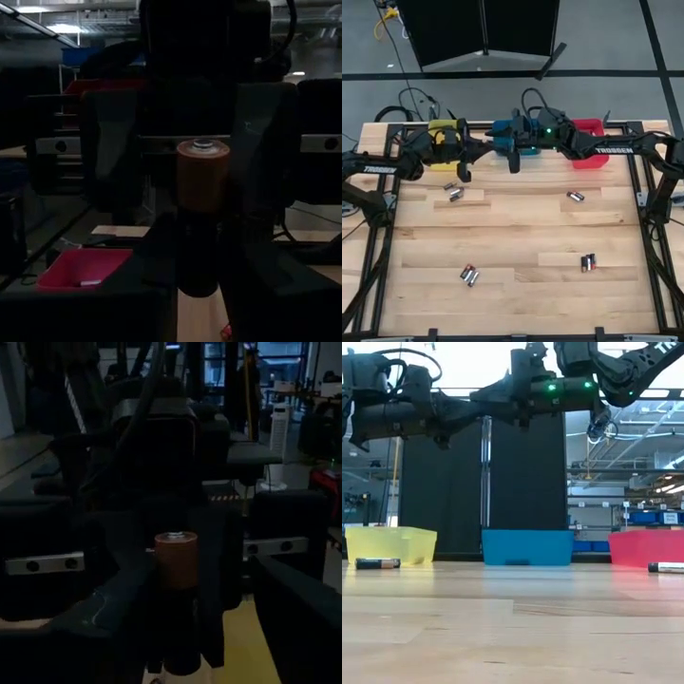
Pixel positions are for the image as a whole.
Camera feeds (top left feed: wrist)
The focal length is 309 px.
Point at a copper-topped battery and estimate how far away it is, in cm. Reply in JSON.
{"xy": [201, 176], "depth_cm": 8.9}
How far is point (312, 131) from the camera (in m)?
0.156
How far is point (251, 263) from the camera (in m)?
0.069
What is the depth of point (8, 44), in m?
4.251
